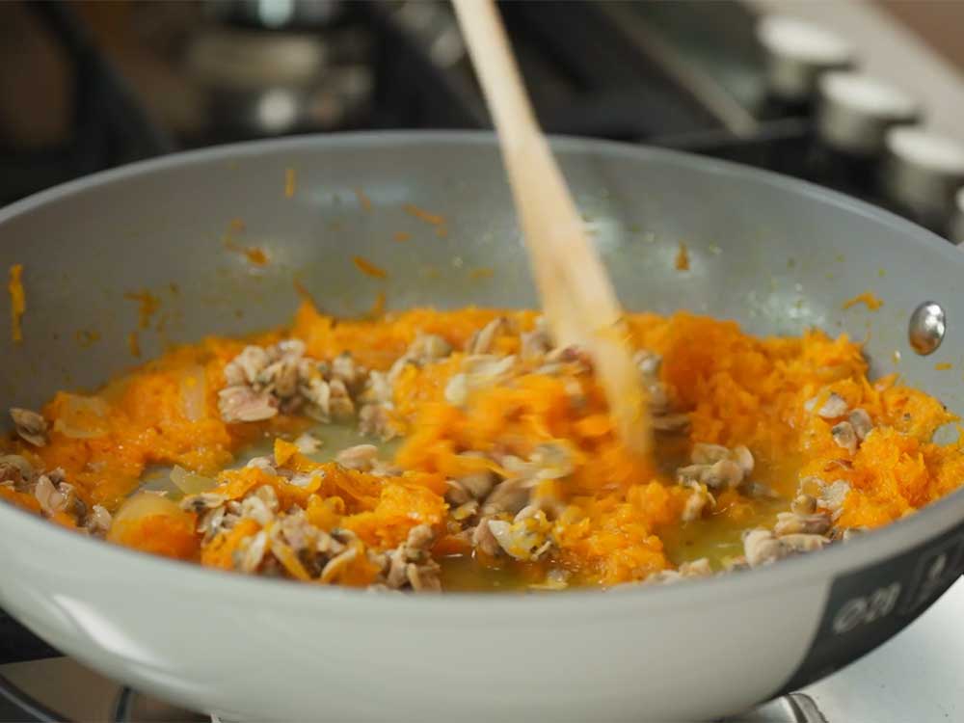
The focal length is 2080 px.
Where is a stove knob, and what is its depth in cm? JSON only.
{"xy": [860, 112], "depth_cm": 80.0}
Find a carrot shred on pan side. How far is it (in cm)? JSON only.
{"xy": [16, 302], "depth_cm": 59.6}
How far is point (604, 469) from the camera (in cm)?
57.9
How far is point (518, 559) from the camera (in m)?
0.556
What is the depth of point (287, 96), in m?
0.889
